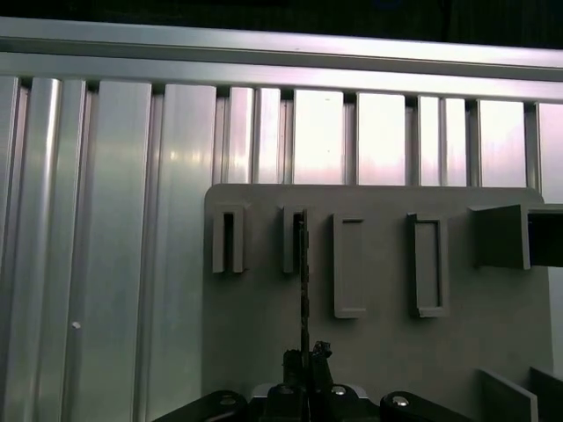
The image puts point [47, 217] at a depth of 20.1 cm.
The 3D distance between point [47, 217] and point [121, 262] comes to 5.1 cm.
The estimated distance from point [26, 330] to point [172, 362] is 8.5 cm.
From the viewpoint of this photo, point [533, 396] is 16.7 cm away.
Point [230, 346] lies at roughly 19.7 cm from the camera.
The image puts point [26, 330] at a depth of 19.7 cm.
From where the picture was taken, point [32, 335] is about 19.7 cm away.
